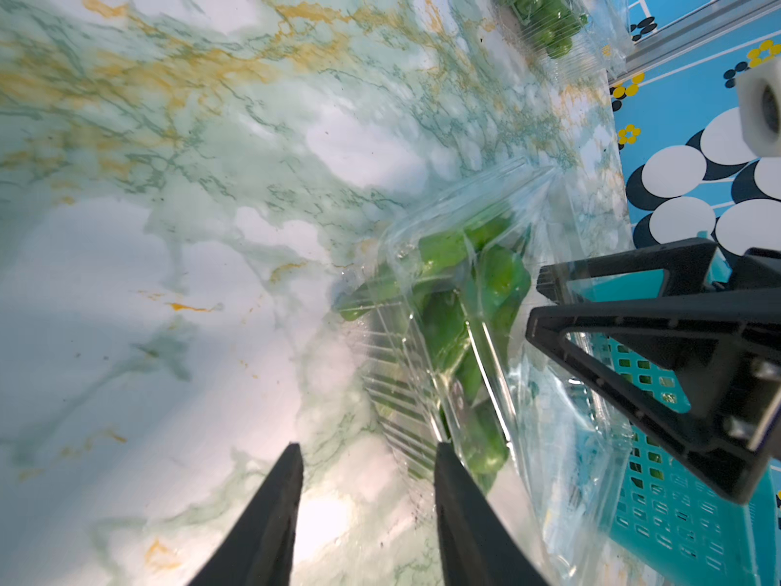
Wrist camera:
The lateral move that lines the hand up with the teal basket @ (703, 540) is 9 inches to the right.
For the fingertips to be even with the teal basket @ (703, 540), the arm must advance 2 inches.
Looking through the wrist camera, the vertical separation between the gripper's forward line and the teal basket @ (703, 540) is 6 inches down.
